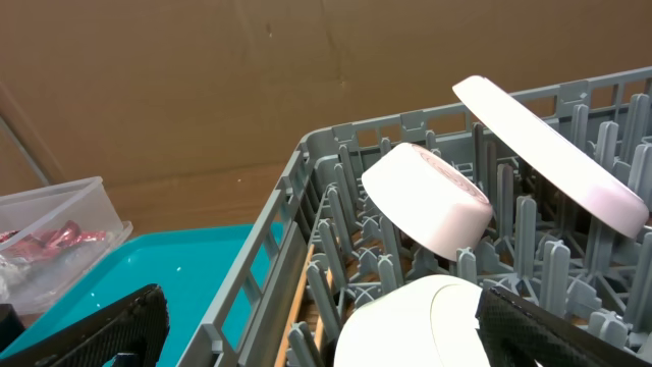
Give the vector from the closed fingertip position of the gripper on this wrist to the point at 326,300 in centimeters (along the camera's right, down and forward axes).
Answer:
(0.3, 5.5, 15.7)

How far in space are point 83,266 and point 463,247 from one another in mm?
512

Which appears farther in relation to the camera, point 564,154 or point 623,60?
point 623,60

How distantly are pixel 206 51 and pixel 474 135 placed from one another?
0.479 metres

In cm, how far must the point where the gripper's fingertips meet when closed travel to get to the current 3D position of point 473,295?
10.6

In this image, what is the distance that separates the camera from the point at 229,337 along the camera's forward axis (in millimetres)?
313

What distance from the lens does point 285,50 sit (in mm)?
569

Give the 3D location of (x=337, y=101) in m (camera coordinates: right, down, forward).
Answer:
(0.026, -0.144, 0.593)

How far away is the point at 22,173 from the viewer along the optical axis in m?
0.833

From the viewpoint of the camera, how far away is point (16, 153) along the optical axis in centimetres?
80.5

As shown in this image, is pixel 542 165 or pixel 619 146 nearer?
pixel 542 165

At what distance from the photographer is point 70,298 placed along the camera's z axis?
419 mm

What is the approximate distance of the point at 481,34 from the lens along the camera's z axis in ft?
1.626

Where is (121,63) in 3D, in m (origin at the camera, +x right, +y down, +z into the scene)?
(-0.399, -0.235, 0.650)

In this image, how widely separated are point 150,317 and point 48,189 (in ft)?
2.114

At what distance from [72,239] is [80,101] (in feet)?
1.315

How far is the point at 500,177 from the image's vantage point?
305 mm

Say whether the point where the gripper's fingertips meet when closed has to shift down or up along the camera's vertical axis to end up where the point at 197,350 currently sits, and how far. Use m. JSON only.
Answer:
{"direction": "down", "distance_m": 0.063}

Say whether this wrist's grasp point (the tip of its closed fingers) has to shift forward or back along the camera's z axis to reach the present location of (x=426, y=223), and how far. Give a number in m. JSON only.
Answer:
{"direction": "forward", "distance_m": 0.151}

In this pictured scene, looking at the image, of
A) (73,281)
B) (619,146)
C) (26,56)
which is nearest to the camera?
(619,146)

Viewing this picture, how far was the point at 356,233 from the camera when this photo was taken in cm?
40.4

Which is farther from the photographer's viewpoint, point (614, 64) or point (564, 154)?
point (614, 64)

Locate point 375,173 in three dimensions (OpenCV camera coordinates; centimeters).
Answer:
(4.5, -0.7, 28.6)

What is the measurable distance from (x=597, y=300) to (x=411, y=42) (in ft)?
1.388

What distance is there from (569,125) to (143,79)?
72.1 cm

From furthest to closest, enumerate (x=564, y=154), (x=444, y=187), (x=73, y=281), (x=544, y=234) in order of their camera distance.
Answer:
(x=73, y=281)
(x=544, y=234)
(x=444, y=187)
(x=564, y=154)

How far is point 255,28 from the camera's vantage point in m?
0.561
